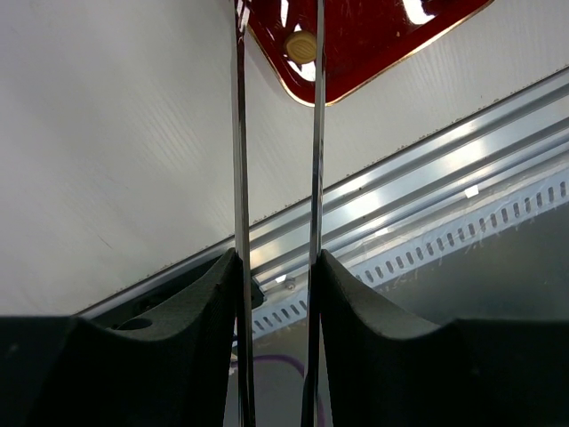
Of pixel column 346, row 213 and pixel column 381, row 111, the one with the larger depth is pixel column 346, row 213.
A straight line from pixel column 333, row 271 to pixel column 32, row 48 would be 10.3 in long.
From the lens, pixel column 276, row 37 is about 9.5 in away.
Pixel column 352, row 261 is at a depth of 13.9 in.
